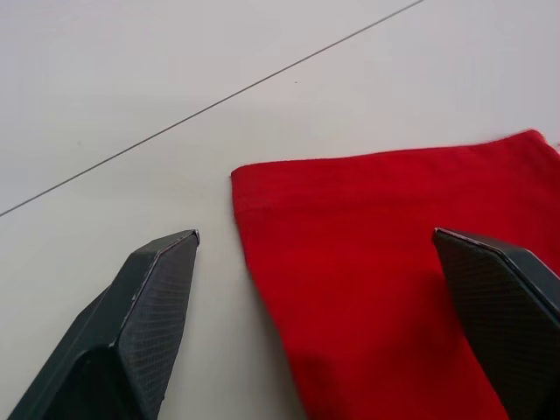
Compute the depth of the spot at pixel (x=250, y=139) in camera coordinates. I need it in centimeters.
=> 13.2 cm
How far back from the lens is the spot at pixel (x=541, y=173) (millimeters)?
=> 123 mm
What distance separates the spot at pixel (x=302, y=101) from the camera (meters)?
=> 0.145 m
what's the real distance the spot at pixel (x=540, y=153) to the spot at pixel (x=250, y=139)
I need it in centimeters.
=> 10.9 cm
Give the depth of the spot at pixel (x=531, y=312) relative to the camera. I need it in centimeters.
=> 6.1 cm
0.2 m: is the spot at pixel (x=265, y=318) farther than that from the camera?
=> nope
